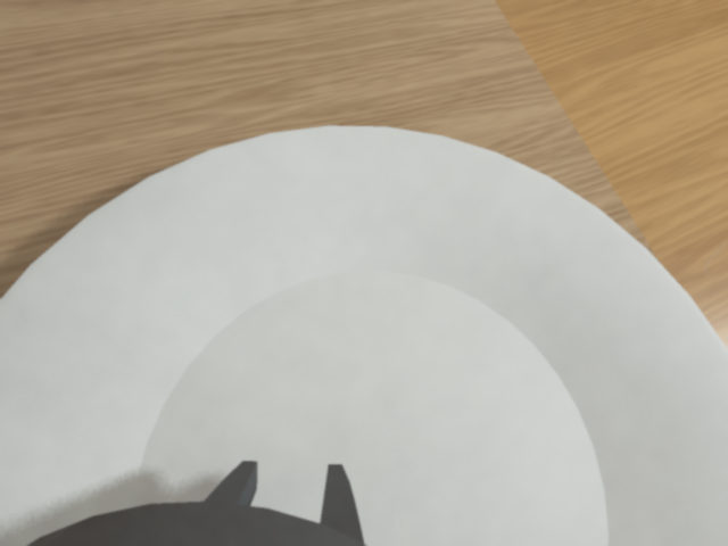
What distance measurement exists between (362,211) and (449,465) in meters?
0.09

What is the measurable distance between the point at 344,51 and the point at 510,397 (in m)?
0.17

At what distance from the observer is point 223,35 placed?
20.6 centimetres

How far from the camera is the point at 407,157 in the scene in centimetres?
17.3

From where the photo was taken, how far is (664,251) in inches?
7.61

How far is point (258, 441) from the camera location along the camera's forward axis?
0.465ft

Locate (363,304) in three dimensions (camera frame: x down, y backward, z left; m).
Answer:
(0.011, -0.163, 0.000)

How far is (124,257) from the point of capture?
0.15m

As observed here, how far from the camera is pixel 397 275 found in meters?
0.17

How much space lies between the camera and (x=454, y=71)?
0.21 meters

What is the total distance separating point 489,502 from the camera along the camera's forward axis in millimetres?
144

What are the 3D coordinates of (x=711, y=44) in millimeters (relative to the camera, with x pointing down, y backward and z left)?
(-126, -248, -192)

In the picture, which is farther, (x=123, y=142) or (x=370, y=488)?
(x=123, y=142)

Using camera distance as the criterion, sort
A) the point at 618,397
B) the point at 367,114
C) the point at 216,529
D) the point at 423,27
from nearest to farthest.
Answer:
the point at 216,529
the point at 618,397
the point at 367,114
the point at 423,27

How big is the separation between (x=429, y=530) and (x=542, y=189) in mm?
127

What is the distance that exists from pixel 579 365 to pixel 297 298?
104mm

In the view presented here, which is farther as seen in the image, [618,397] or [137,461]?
[618,397]

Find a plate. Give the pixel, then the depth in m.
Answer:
(365,353), 0.156 m
